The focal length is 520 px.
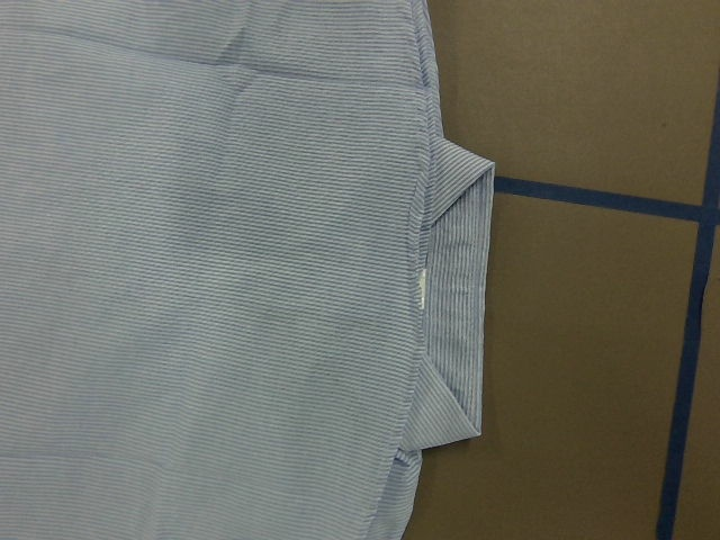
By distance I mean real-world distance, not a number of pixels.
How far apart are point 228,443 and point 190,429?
0.03 metres

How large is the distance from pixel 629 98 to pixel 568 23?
0.06 metres

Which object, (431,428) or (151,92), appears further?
(151,92)

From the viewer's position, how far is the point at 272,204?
1.072 ft

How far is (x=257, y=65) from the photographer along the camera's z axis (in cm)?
33.4

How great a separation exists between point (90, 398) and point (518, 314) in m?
0.27

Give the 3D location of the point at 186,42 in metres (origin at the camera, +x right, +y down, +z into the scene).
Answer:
(-0.114, -0.147, 0.337)

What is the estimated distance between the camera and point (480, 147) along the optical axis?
326 mm

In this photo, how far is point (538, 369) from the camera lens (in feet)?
1.04

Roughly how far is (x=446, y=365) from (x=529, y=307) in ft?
0.20

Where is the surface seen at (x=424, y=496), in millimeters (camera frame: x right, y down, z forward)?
(38, 138, 315)

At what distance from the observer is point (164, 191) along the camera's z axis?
1.089 ft

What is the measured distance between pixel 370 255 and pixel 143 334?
0.15 m

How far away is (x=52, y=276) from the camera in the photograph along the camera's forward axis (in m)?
0.32

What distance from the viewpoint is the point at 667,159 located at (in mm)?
319

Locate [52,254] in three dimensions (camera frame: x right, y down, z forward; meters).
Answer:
(-0.192, -0.008, 0.323)

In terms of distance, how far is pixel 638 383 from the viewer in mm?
312

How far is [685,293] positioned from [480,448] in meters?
0.15

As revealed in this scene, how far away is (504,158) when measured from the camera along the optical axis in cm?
32.4
